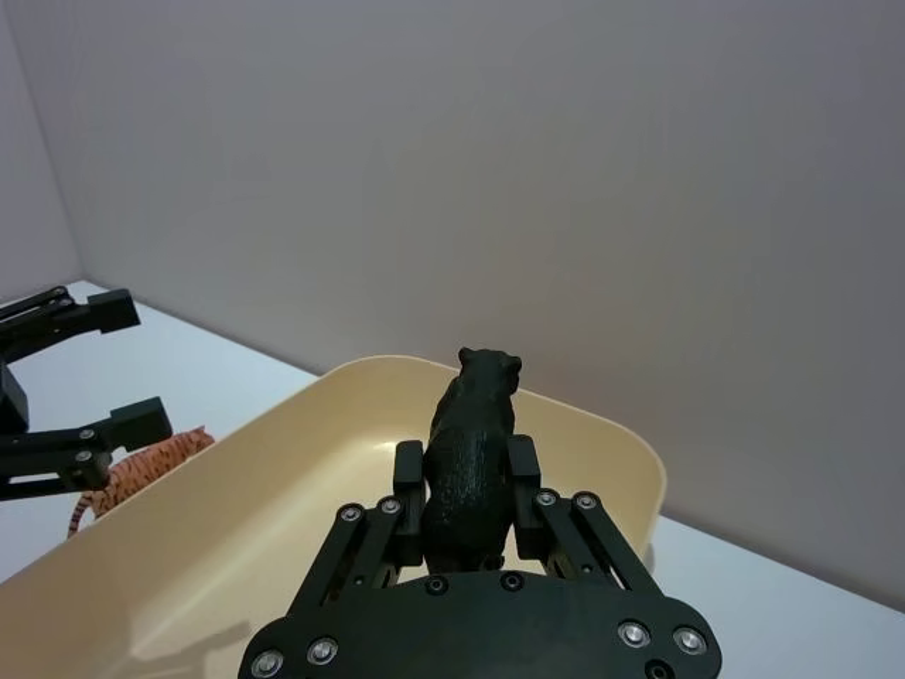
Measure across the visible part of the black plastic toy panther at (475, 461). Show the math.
Physical span ≈ 2.4 cm
Opposite edges: (424, 458), (507, 463)
Span in the image = sqrt((507 - 424)^2 + (463 - 458)^2) = 83 px
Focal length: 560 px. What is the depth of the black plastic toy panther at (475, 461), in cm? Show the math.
Depth = focal length * physical span / span in the image = 560 * 2.4 / 83 = 16.2 cm
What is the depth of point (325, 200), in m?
0.45
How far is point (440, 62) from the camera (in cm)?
34.3
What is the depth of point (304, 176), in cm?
44.7
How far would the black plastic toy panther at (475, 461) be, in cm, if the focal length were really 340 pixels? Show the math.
Depth = focal length * physical span / span in the image = 340 * 2.4 / 83 = 9.8 cm
